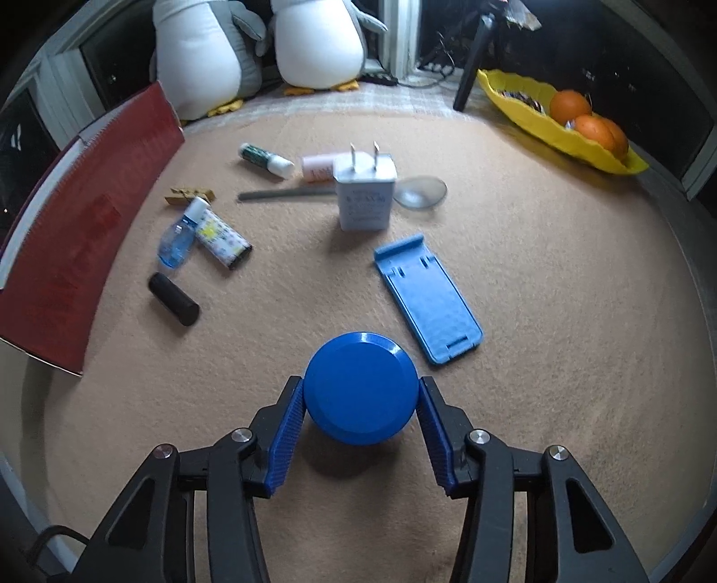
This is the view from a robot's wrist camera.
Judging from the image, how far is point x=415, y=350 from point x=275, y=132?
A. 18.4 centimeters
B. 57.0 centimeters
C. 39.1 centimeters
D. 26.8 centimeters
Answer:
D. 26.8 centimeters
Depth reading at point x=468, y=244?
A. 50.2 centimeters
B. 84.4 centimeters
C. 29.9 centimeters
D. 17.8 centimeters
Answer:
D. 17.8 centimeters
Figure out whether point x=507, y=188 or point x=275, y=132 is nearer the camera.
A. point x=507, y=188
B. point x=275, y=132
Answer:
A. point x=507, y=188
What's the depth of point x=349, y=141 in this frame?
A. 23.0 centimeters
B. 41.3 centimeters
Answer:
A. 23.0 centimeters
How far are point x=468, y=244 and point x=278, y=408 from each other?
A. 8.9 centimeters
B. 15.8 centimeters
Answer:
B. 15.8 centimeters
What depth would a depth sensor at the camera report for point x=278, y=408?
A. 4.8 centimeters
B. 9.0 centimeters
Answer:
B. 9.0 centimeters
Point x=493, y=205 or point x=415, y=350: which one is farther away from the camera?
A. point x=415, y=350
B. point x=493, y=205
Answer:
B. point x=493, y=205
